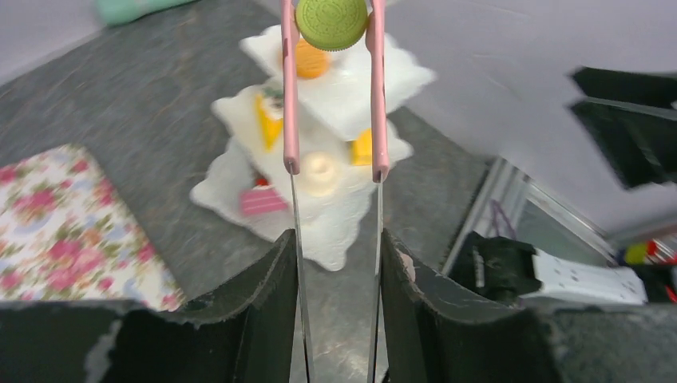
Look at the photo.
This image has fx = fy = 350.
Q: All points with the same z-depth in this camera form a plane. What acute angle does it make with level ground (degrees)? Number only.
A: 30
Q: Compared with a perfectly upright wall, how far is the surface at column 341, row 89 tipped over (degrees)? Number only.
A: 87
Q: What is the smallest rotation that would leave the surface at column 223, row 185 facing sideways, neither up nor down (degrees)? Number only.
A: 74
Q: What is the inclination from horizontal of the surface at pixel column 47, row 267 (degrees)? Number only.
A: 1
